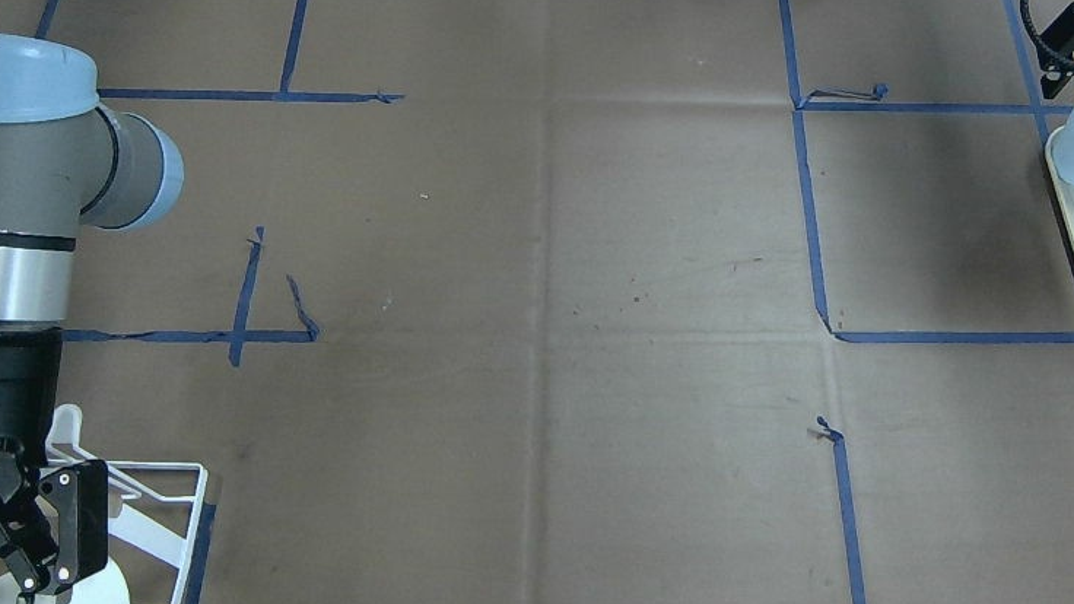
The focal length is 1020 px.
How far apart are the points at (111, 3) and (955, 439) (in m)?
0.89
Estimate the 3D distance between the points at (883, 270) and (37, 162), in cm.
65.8
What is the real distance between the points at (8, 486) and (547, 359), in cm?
40.5
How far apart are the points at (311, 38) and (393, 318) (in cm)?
31.1
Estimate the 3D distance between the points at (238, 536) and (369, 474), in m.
0.10
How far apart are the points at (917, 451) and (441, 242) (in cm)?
43.7
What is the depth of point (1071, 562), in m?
0.78
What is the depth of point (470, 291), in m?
0.87
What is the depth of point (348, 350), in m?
0.84
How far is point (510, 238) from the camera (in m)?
0.90
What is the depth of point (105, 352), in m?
0.83
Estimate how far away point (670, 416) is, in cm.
82.6
